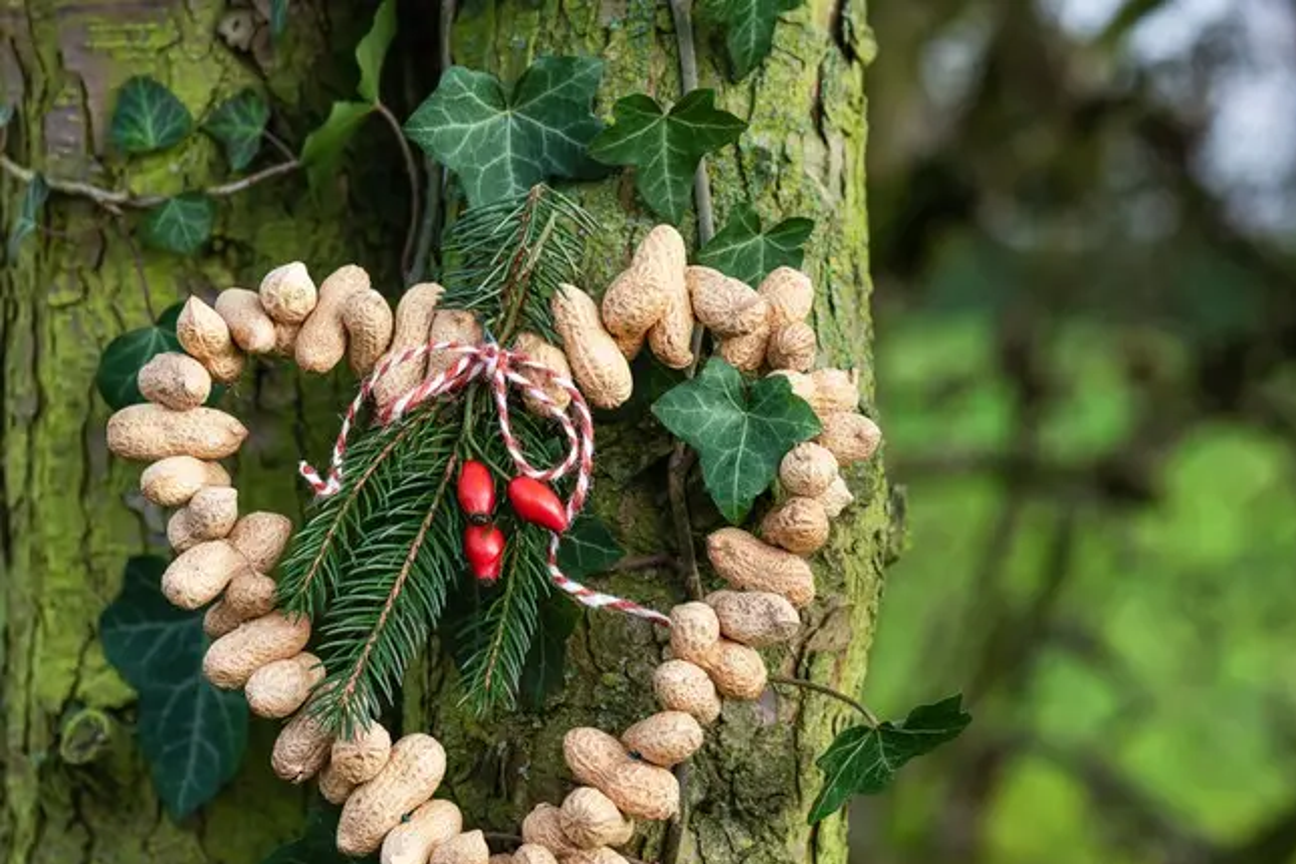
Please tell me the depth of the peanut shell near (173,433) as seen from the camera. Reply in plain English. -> From where the picture was taken, the peanut shell near (173,433) is about 0.647 m away.
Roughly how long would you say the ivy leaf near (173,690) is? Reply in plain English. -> At its longest, the ivy leaf near (173,690) measures roughly 0.076 m.
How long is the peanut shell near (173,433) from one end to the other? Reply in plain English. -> Measured end to end, the peanut shell near (173,433) is approximately 0.037 m.
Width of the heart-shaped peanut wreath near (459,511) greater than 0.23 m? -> Nope
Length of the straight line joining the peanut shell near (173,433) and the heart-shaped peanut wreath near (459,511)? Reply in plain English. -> Measured point to point, the peanut shell near (173,433) and the heart-shaped peanut wreath near (459,511) are 0.079 m apart.
